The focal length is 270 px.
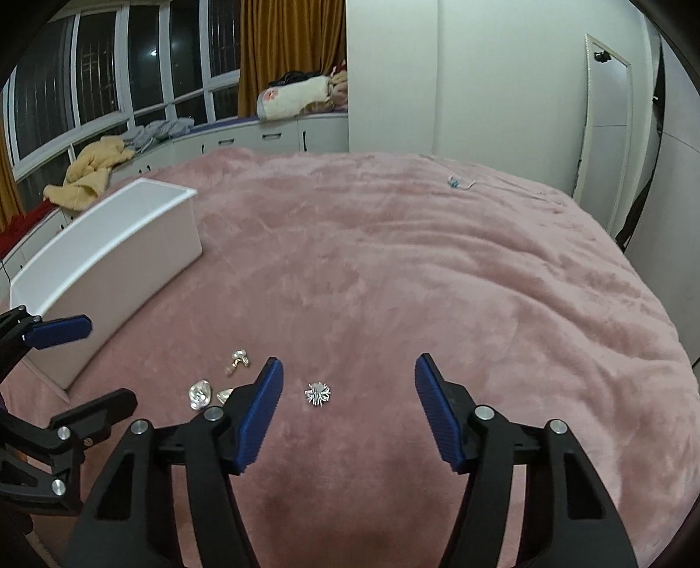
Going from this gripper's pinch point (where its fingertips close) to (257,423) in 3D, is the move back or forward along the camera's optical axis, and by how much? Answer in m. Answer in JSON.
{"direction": "back", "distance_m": 0.051}

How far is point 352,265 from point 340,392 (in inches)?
6.23

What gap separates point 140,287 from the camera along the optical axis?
0.820ft

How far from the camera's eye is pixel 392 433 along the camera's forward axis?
175 mm

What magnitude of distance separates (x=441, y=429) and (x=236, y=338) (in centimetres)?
21.4

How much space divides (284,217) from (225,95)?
7.682ft

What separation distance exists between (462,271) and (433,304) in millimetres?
72

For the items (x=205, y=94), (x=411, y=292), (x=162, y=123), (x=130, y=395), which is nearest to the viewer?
(x=130, y=395)

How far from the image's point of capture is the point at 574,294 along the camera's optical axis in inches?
9.98

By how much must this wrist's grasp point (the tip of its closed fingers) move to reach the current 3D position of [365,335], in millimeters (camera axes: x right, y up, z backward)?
(12, -5, -114)

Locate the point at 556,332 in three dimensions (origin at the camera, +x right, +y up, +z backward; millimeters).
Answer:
(216, -44, -219)

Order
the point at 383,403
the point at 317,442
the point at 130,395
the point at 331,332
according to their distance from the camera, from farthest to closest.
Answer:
1. the point at 331,332
2. the point at 383,403
3. the point at 317,442
4. the point at 130,395

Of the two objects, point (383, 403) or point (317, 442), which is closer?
point (317, 442)

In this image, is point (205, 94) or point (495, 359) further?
point (205, 94)

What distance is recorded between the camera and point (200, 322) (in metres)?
0.252

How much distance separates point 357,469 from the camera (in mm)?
157

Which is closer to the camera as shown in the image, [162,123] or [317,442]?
[317,442]

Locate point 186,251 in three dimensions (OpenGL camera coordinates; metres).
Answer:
(-0.217, 0.051, -0.306)

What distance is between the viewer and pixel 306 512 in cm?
13.4

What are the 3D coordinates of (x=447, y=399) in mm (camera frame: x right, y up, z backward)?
(33, -37, -81)

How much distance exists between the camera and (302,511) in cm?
13.4

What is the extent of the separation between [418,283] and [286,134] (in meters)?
1.530

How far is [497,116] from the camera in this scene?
35.20 inches

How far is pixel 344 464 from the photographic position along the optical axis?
0.160 metres

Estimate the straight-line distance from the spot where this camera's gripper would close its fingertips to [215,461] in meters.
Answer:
0.085

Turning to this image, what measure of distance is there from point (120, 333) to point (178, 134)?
6.723 ft

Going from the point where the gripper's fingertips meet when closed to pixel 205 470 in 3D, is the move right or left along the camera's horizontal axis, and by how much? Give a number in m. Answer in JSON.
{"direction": "left", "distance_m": 0.038}
